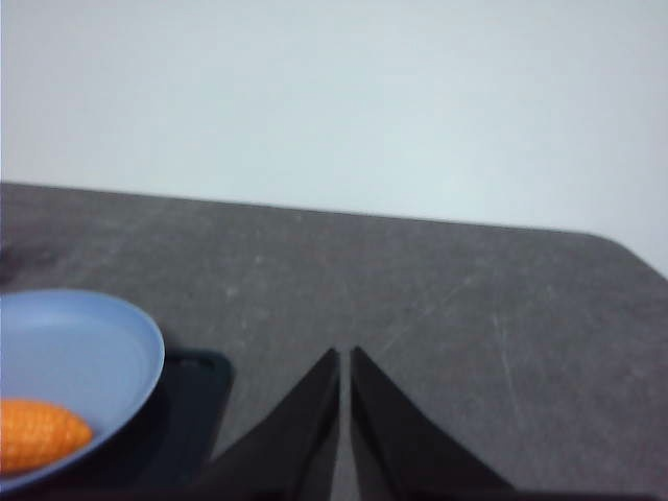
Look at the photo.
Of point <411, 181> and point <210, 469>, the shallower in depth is point <210, 469>.
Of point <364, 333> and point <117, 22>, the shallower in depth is point <364, 333>.
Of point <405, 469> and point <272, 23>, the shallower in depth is point <405, 469>.
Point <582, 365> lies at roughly 438 mm from the camera.
